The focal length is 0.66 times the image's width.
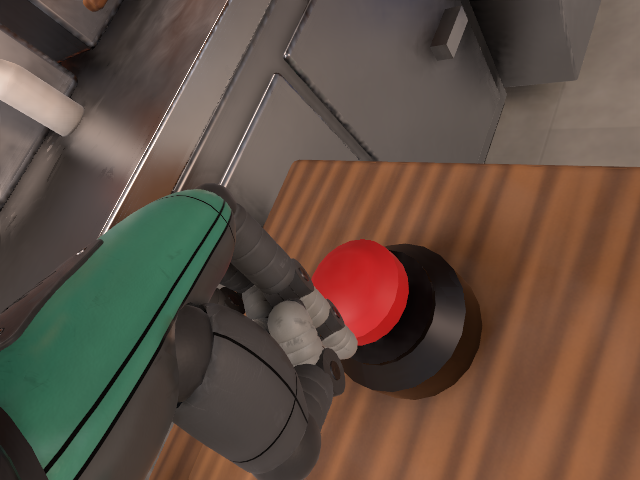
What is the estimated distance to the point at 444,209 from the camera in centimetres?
35.5

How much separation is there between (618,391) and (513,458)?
71 mm

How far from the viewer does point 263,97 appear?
0.608 metres

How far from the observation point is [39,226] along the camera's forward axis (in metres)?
0.565

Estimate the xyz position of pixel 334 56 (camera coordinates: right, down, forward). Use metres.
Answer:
(0.023, -0.297, 0.691)

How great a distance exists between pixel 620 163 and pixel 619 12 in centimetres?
53.7

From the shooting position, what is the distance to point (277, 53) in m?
0.622

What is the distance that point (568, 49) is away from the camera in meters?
1.083

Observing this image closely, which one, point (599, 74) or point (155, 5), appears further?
point (599, 74)

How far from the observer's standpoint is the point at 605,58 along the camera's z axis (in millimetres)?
1256

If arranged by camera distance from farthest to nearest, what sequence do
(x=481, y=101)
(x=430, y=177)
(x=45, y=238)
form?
(x=481, y=101)
(x=45, y=238)
(x=430, y=177)

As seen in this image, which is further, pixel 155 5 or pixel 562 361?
pixel 155 5

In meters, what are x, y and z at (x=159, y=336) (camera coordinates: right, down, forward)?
(-0.032, 0.019, 0.086)

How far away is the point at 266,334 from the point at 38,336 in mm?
49

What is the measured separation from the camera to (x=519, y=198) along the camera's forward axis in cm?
32.1

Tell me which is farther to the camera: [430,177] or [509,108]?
[509,108]

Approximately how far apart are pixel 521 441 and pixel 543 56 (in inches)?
45.88

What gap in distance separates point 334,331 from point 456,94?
96.2cm

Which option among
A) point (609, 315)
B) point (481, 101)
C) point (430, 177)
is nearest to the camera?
point (609, 315)

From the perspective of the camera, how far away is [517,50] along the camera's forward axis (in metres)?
1.147

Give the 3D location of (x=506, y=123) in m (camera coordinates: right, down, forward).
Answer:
(0.593, -0.371, 1.360)

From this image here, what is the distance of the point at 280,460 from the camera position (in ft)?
0.361

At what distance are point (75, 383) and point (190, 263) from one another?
39 mm
